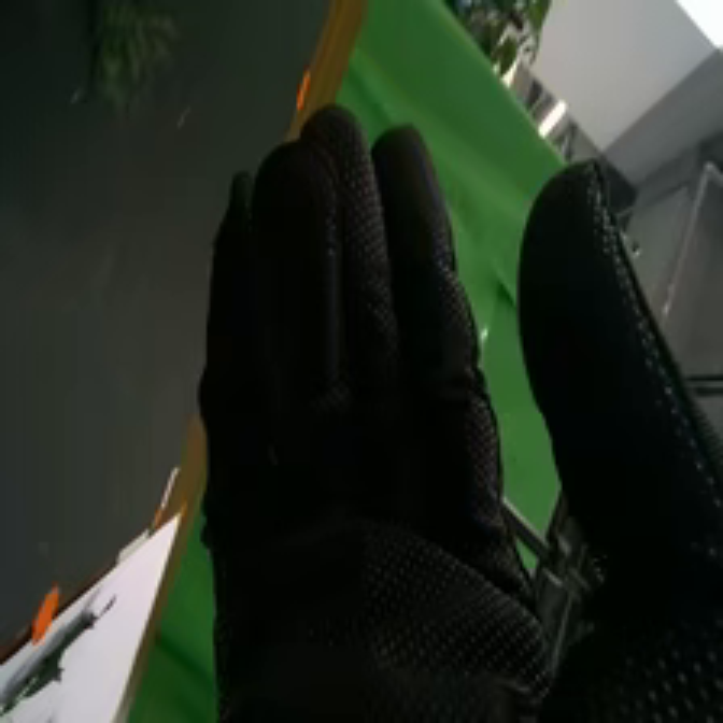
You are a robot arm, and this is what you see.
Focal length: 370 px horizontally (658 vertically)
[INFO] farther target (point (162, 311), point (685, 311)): point (685, 311)
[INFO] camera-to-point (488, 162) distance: 138 cm
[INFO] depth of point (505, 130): 138 cm
